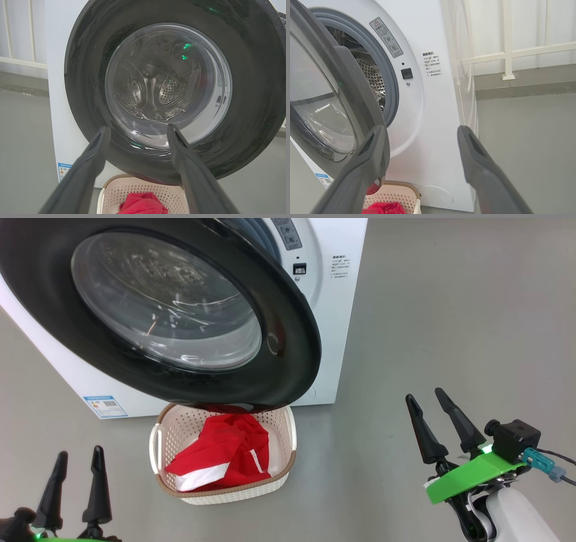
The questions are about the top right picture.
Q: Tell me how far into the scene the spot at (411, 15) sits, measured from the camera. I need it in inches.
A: The depth is 11.6in.
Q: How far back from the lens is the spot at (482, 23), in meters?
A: About 0.941m from the camera.
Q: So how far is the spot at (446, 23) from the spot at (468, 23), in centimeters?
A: approx 69.1cm
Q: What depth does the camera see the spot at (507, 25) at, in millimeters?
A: 899mm, roughly.
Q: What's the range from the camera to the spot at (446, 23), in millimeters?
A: The spot at (446, 23) sits about 308mm away.
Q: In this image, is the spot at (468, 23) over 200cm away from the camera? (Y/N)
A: N
